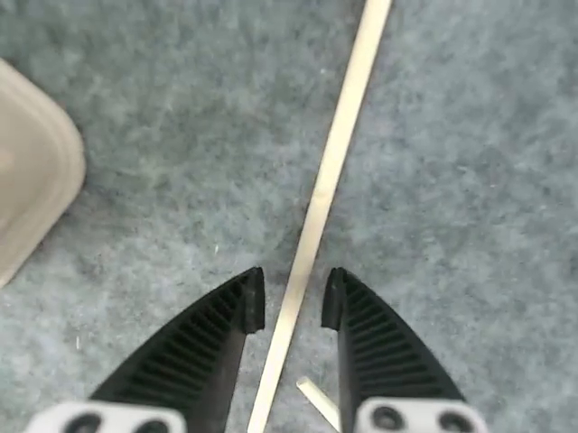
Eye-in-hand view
Q1. How far off is the spot at pixel column 495, row 133 from the single loose chopstick seen at column 339, row 153 in centimetres?
A1. 4.9 centimetres

Q2. Who's closer to the camera, the single loose chopstick seen at column 339, row 153 or the spot at pixel column 29, row 391?
A2. The single loose chopstick seen at column 339, row 153

Q3. Looking at this photo, what's the depth of the spot at pixel column 495, row 133 in centimetres?
A3. 12.9 centimetres

Q4. Find the distance between the spot at pixel column 129, row 199 and the camera. I need it in centimetres.
A4. 14.0 centimetres

Q5. closer to camera: the spot at pixel column 536, row 413 or the spot at pixel column 512, row 58?
A5. The spot at pixel column 512, row 58

Q6. At what distance from the camera does the spot at pixel column 426, row 101 appear in centimetres?
A6. 12.6 centimetres

